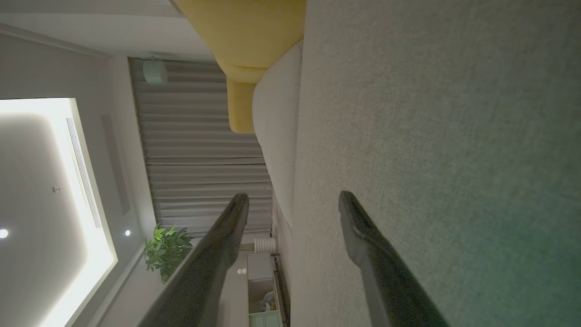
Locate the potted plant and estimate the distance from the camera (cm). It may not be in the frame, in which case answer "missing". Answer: (165, 250), 314.6 centimeters
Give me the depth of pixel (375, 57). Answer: 15.1 centimeters.
